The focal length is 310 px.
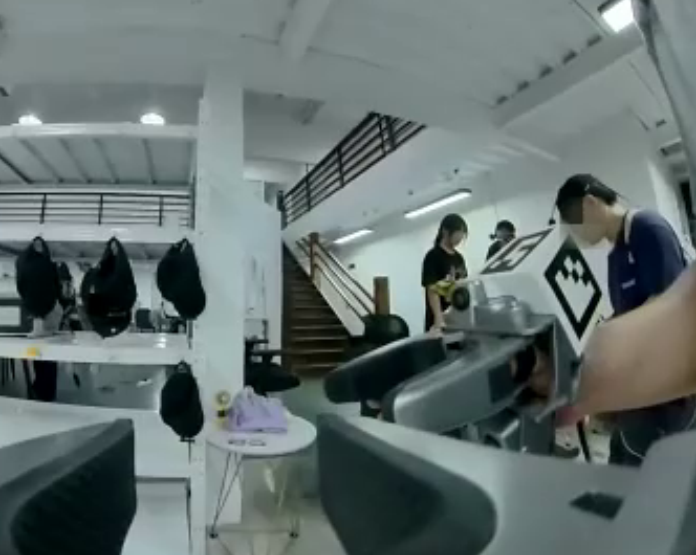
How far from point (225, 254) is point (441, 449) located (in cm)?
151.9

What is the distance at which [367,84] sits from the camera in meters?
2.17

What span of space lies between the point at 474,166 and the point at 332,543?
425.1cm

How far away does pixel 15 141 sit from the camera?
71.2 cm

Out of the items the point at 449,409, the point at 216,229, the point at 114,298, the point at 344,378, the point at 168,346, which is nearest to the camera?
the point at 449,409

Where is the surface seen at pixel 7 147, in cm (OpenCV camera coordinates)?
(-134.4, -57.1, 72.8)

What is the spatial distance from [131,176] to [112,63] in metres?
0.86

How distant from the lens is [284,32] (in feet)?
5.55

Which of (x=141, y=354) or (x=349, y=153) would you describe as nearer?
(x=141, y=354)

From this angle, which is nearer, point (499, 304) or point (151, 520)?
point (499, 304)

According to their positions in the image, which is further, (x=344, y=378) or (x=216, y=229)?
(x=216, y=229)

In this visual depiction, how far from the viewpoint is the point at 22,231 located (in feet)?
2.19

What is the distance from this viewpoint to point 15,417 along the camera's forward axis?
0.79 meters

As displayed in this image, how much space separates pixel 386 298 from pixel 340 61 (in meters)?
2.87

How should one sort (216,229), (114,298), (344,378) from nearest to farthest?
(344,378), (114,298), (216,229)

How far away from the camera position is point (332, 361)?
14.080ft

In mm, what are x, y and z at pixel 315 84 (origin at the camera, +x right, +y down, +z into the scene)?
(-142, -1308, 1984)

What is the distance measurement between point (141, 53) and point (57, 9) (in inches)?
23.30

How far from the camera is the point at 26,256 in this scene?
0.62 meters

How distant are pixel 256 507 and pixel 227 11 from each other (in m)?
2.90

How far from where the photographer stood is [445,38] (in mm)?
1930

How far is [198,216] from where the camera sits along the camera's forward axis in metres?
0.99

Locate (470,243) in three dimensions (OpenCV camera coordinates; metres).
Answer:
(1.663, -0.435, 4.470)
